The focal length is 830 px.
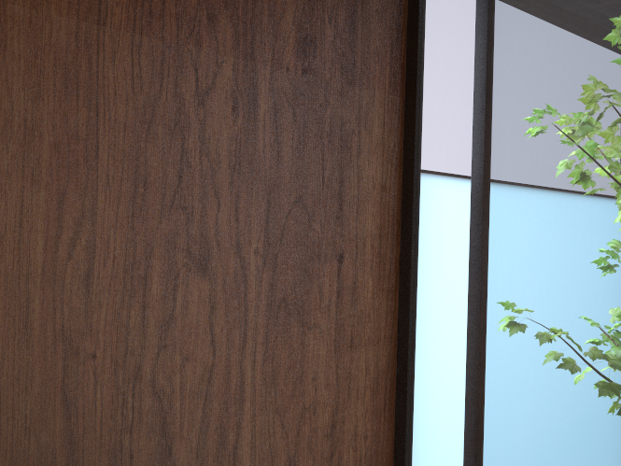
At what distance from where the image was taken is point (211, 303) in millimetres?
2076

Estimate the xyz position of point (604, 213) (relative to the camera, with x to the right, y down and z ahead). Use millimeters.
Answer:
(782, -53, 2203)

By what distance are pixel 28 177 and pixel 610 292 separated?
148 centimetres

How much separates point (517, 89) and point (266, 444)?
122cm

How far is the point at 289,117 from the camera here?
2.26m

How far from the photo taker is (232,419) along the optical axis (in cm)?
214

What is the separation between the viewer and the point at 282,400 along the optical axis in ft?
7.45

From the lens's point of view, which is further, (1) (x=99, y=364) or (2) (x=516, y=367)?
(2) (x=516, y=367)

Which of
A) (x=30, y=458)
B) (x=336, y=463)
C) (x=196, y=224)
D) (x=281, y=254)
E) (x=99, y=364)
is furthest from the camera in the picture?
(x=336, y=463)

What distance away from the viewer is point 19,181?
169 cm

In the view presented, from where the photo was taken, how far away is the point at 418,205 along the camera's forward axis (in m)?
2.62

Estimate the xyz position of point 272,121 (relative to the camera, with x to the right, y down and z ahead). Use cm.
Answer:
(-10, -30, 221)

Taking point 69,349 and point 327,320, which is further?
point 327,320

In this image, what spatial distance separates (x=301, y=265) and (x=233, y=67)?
1.90ft

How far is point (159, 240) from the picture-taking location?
195 cm

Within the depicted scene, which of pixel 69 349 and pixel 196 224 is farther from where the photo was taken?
pixel 196 224

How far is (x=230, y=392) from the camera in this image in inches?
83.9

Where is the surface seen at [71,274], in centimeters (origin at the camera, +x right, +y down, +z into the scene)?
(-51, 9, 179)

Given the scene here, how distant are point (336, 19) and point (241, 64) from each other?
0.42 meters

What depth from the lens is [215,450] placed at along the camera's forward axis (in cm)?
210

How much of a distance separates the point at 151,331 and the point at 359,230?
31.0 inches

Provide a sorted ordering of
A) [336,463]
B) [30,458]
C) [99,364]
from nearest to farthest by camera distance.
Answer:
[30,458] → [99,364] → [336,463]

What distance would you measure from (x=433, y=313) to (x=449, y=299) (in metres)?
0.07
